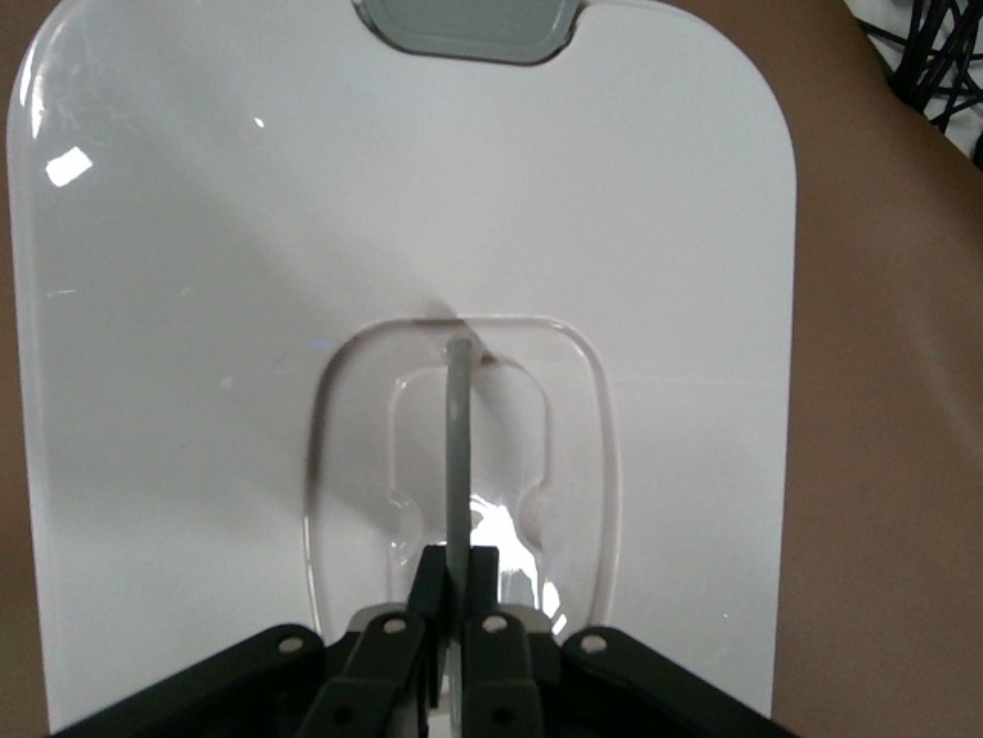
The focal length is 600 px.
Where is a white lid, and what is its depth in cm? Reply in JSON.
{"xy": [201, 308], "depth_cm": 19.2}
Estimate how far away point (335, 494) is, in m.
0.205
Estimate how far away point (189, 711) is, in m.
0.093
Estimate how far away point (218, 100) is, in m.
0.183
